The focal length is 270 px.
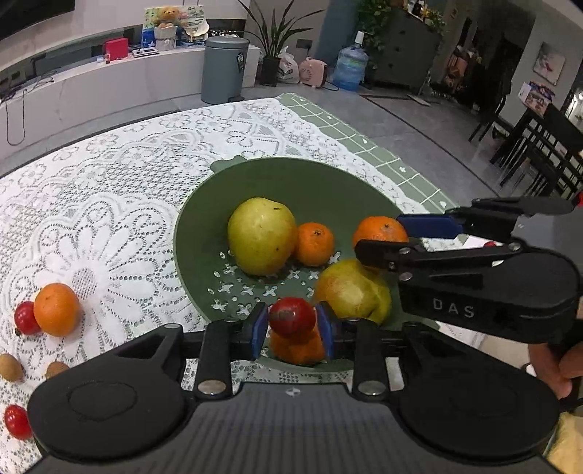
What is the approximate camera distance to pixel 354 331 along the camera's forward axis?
0.348 feet

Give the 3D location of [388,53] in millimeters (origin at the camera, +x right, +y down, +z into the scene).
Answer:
(964, -1915, 2129)

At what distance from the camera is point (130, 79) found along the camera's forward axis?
1.12 meters

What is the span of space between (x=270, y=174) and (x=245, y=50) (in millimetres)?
1444

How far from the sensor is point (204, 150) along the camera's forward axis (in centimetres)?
38.0

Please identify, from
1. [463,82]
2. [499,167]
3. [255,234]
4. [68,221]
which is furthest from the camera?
[463,82]

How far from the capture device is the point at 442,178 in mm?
1451

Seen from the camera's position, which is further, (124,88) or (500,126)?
(500,126)

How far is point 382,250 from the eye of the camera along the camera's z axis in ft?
0.53

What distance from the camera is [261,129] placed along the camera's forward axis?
1.479 ft

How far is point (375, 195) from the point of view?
255mm

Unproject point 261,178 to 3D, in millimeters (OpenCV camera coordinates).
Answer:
(-30, -62, 254)

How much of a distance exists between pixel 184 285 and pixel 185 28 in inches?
72.79

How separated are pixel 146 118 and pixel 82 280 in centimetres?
138.2

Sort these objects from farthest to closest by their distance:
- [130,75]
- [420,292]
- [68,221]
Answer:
[130,75] > [68,221] > [420,292]

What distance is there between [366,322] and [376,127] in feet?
6.12

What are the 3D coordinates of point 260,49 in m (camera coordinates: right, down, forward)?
(-0.240, -1.442, 1.641)

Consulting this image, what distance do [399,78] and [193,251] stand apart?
3.23 metres

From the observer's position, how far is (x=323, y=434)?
0.05 m

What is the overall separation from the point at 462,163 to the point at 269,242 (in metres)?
2.13

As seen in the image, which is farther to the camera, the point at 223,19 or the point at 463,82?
the point at 463,82

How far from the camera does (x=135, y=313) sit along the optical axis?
8.15 inches

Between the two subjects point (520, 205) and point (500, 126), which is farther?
point (500, 126)
